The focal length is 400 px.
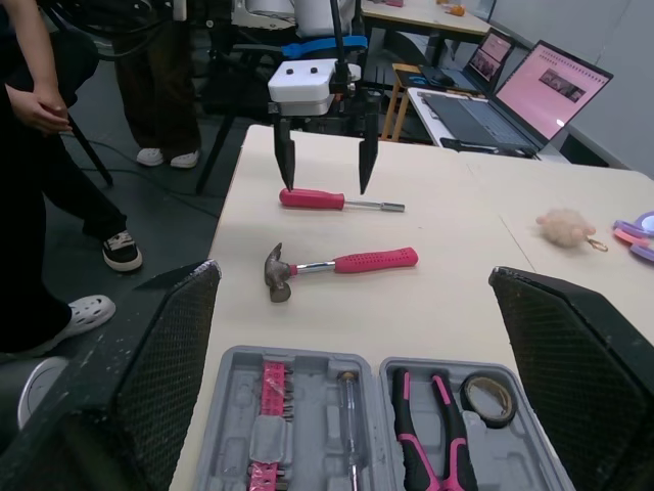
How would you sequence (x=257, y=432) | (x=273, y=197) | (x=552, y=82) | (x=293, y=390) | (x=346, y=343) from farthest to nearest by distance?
(x=552, y=82), (x=273, y=197), (x=346, y=343), (x=293, y=390), (x=257, y=432)

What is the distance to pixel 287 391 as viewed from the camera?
0.313 metres

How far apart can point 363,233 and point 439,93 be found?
101.8 centimetres

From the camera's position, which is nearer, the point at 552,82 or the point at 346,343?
the point at 346,343

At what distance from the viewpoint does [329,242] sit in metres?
0.489

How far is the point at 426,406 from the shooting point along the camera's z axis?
12.47 inches

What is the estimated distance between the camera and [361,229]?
52.0 centimetres

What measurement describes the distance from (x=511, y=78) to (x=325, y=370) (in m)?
1.303

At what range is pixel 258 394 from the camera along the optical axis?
0.313m

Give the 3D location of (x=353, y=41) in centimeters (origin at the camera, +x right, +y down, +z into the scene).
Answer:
(2.0, -17.0, 32.9)

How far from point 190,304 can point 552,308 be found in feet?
0.235

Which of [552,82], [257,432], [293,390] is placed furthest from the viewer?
[552,82]

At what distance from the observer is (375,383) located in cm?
32.0

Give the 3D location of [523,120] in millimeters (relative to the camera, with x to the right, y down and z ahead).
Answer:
(565, -369, 1151)

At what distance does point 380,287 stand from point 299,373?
146mm

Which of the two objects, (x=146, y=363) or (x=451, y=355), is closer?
(x=146, y=363)

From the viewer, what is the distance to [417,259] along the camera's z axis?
470mm

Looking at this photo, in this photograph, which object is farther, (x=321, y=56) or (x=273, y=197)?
(x=273, y=197)

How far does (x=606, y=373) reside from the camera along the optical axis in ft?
0.204

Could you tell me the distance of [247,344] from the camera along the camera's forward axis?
356 millimetres

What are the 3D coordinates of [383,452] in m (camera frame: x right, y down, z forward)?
(0.038, 0.141, 0.274)

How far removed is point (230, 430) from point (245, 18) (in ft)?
1.117

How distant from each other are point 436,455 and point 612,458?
25.5 cm
